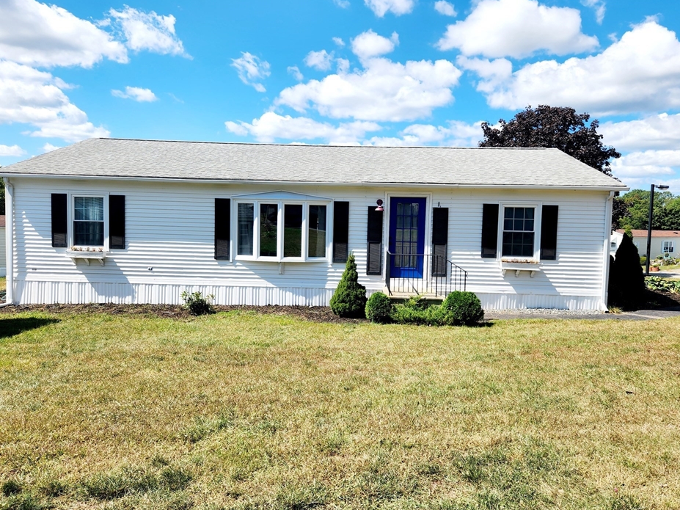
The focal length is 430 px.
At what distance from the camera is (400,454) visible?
362cm

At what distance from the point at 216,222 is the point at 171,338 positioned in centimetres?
393

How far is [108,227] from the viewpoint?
1098 cm

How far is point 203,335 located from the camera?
808 cm

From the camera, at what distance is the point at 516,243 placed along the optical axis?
35.5 ft

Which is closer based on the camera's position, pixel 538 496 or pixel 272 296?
pixel 538 496

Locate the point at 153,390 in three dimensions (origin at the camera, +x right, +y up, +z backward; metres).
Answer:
(-2.19, -1.59, -5.12)

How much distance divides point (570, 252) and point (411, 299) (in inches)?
172

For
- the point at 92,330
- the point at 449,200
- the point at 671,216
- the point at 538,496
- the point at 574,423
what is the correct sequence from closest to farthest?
the point at 538,496 → the point at 574,423 → the point at 92,330 → the point at 449,200 → the point at 671,216

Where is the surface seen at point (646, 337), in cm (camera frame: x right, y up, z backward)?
(547, -147, -773)

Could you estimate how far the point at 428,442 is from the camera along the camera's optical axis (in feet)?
12.6

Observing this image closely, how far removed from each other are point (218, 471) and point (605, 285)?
10613 millimetres

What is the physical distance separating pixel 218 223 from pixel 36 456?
7.82m

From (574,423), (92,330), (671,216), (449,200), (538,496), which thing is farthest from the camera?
(671,216)

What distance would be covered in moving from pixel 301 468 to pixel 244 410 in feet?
4.37

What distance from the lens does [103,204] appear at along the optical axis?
11.0 metres

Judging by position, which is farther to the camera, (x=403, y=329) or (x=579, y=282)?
(x=579, y=282)

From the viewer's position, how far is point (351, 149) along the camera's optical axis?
13.8 metres

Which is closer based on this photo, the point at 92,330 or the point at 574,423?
the point at 574,423

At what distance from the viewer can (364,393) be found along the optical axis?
5069 mm

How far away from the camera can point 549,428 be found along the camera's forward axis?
412 centimetres

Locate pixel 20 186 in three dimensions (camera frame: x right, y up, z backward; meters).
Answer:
(-8.07, 1.75, -10.87)

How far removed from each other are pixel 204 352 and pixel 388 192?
6.09 metres
